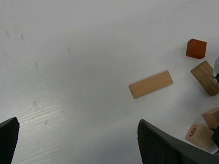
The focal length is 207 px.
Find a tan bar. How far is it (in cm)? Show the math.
Location: (150, 84)
Edge pixels: (130, 92), (170, 76)
Size in the image = √((170 - 130)² + (92 - 76)²) = 43 px
Real size ≈ 7.7 cm
Distance from the camera = focal length · real size / size in the image = 207 · 7.7 / 43 = 37.1 cm
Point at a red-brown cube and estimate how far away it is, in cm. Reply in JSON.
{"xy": [196, 48], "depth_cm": 37.5}
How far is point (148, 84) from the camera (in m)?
0.360
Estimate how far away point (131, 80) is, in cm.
37.2
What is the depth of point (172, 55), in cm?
38.4
